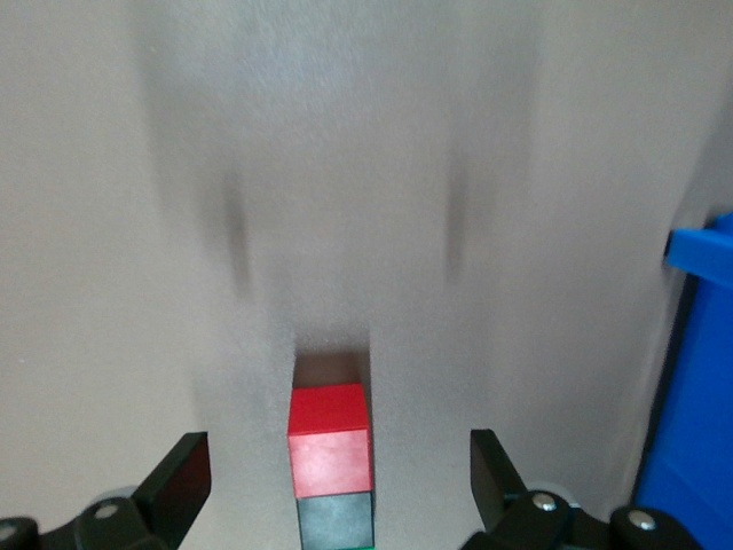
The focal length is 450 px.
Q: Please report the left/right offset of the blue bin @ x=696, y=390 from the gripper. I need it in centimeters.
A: Just about 16.6 cm right.
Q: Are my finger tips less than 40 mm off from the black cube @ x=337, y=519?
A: Nope
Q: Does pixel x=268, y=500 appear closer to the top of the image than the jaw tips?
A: Nope.
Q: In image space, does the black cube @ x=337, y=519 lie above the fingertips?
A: Nope.
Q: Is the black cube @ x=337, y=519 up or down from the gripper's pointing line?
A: To aim directly at the black cube @ x=337, y=519, the end effector must shift, in its own frame, down.
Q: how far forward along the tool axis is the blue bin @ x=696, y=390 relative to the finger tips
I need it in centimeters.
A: That'd be 4.2 cm.
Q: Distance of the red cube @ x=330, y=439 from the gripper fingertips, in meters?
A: The fingertips are 0.024 m from the red cube @ x=330, y=439.
